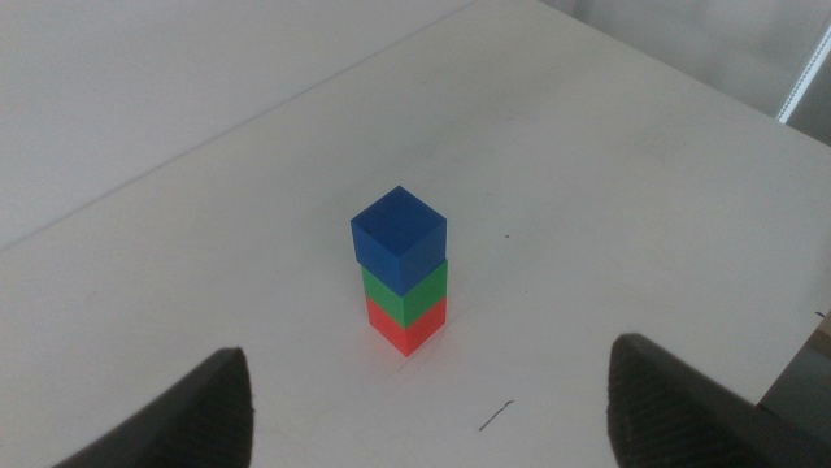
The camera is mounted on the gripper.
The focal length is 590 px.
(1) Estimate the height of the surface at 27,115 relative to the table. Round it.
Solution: 14 centimeters
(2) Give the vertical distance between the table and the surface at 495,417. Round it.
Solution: 0 centimeters
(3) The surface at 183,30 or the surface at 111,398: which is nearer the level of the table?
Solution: The surface at 111,398
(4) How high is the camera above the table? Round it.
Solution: 48 centimeters
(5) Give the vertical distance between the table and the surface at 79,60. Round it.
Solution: 17 centimeters
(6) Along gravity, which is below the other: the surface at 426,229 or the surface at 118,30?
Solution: The surface at 426,229
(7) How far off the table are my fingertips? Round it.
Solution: 37 centimeters
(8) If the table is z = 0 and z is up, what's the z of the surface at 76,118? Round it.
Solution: 12 centimeters
